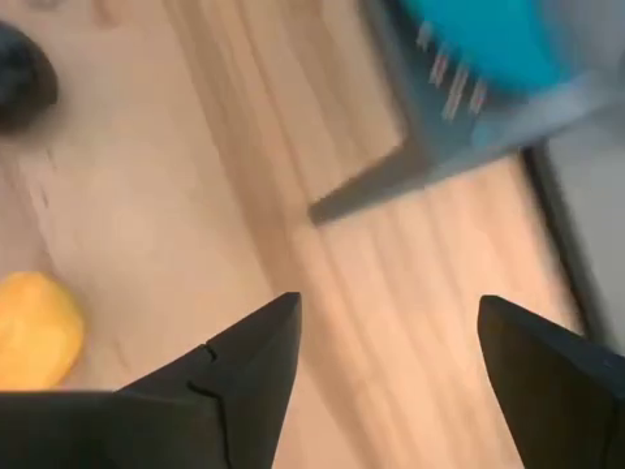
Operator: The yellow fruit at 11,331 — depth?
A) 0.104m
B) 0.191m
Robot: B)
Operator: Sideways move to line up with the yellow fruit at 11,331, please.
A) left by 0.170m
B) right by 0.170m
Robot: A)
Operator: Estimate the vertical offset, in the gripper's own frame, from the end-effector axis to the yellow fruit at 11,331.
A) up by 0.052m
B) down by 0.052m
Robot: B)
